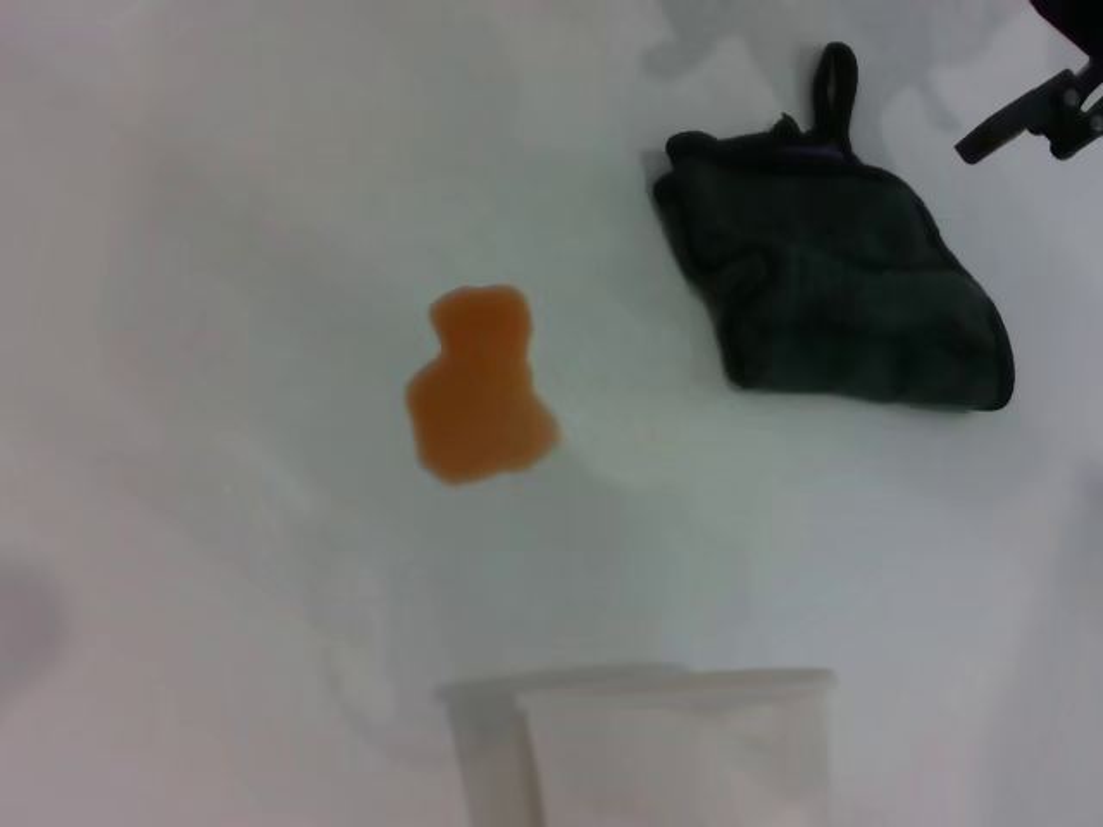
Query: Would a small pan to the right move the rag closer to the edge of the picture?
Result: No
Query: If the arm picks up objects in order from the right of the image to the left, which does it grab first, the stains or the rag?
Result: The rag
